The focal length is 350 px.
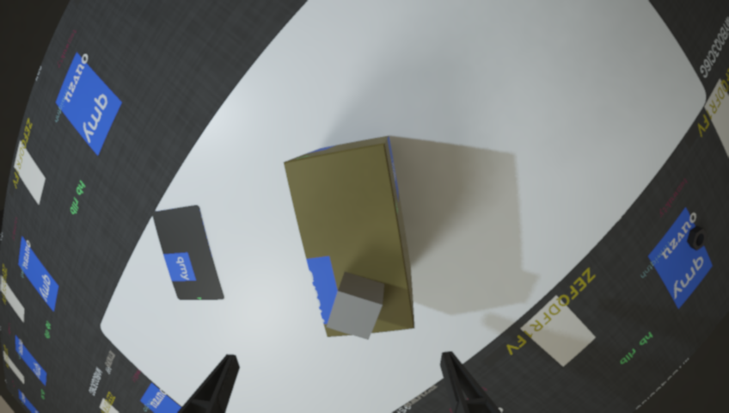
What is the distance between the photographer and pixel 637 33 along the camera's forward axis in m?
0.191

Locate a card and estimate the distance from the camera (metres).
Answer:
(187,253), 0.271 metres

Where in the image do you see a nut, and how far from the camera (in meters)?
(696, 237), 0.215 meters

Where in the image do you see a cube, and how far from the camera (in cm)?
[356, 305], 15.3 cm

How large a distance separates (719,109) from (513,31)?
23.1 cm

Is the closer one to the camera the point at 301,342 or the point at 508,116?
the point at 508,116

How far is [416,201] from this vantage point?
0.794ft

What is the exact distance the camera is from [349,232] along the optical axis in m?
0.167

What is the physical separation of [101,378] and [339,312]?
0.447 metres

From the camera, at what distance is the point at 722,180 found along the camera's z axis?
208 millimetres

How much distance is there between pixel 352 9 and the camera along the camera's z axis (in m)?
0.213

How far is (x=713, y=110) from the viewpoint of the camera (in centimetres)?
19.5

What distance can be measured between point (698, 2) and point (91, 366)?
0.817 metres

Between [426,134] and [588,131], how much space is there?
12.4 cm

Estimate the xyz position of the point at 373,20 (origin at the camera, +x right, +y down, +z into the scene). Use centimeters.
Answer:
(0.6, -12.7, 21.4)

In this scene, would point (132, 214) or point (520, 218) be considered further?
point (132, 214)

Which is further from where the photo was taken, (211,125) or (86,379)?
(86,379)

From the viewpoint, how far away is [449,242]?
0.810 feet

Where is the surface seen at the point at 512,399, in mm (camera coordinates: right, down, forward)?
(145, 189, 282)

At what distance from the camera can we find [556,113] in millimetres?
216

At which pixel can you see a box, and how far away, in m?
[353,225], 0.166 m
